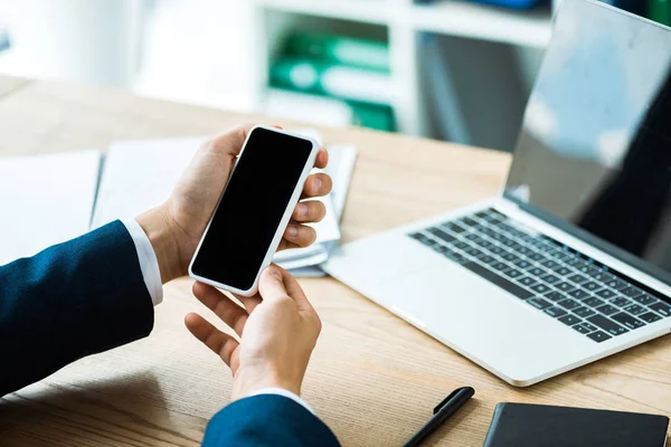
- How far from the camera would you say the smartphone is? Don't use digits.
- four feet
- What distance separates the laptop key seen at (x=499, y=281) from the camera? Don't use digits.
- four feet
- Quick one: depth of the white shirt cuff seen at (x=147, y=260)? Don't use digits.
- four feet
